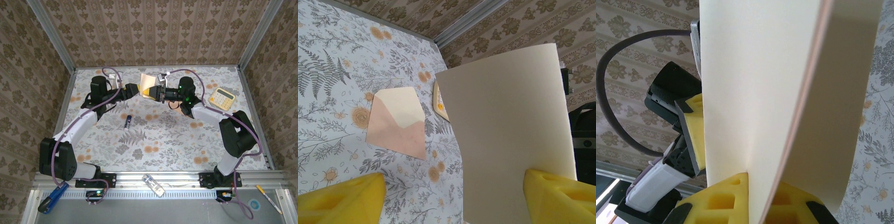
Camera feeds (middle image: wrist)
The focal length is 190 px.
Question: Checking: how far is the envelope located at <397, 124> from the desk located at <334, 68>?
Answer: 17.0 centimeters

Question: Checking: how far is the surface at <353, 55> from the surface at <540, 187>?
Answer: 44.4 centimeters

Question: Checking: how far is the surface at <390, 173> from the surface at <370, 20>?
Answer: 40.7 centimeters

Question: Checking: how far is the surface at <359, 20> from the surface at <385, 86>?
Answer: 18.6 centimeters

Question: Estimate how far from the lens the desk located at <334, 68> is.
Answer: 35.8 centimeters

Question: How far into the scene is the envelope located at <397, 124>, counting from the camera?
Answer: 43.4 centimeters

